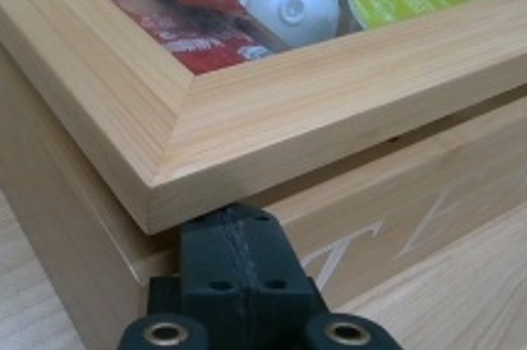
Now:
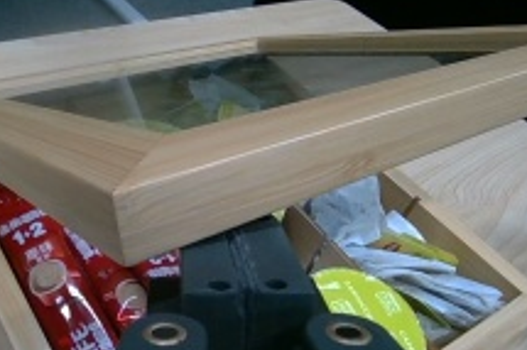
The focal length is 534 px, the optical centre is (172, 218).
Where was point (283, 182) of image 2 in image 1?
moved
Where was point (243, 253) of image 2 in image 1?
on the gripper
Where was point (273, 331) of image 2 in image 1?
on the gripper
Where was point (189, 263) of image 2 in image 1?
on the gripper
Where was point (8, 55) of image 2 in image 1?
out of view
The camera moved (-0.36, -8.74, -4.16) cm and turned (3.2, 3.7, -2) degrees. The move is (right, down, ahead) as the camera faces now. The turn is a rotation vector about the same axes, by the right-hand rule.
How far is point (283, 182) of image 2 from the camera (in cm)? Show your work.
Same point in image 1: it moved, so can't triangulate
Estimated depth ~ 9.8 cm
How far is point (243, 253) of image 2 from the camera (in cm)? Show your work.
Same point in image 1: it moves with the camera, so can't triangulate
Estimated depth ~ 9.0 cm
